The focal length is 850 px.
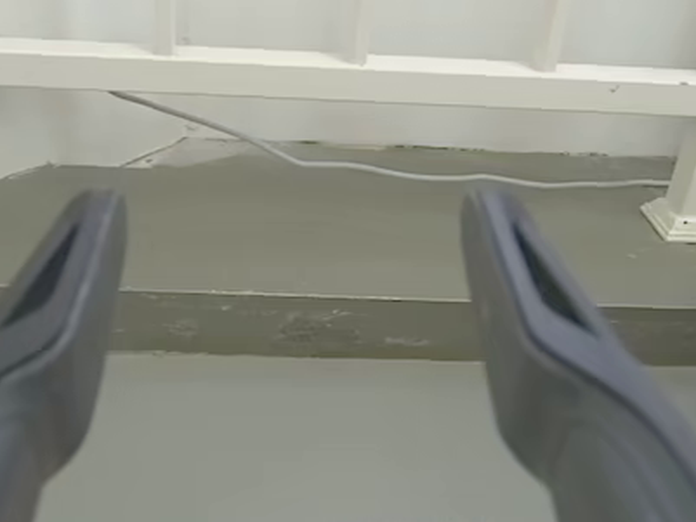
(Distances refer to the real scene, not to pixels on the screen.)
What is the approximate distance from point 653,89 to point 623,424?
34.10 inches

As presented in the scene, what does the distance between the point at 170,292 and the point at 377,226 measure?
0.821ft

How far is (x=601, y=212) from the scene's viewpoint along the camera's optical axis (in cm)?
100.6

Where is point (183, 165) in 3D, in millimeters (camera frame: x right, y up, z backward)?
(-200, 117, -1004)

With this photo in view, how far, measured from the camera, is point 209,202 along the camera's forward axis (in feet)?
3.077

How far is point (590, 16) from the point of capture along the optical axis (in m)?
1.076

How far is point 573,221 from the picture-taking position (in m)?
0.982

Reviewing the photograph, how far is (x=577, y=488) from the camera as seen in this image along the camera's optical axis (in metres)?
0.076

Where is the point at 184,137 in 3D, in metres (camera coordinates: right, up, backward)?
(-0.206, 0.157, -1.046)

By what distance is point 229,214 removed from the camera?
923 millimetres

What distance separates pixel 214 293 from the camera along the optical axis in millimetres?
795

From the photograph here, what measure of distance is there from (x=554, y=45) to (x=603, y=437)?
2.684 feet

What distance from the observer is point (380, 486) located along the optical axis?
2.377ft

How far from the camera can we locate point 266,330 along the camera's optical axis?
0.820 m

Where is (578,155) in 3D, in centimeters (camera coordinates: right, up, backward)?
(30.1, 14.2, -113.5)
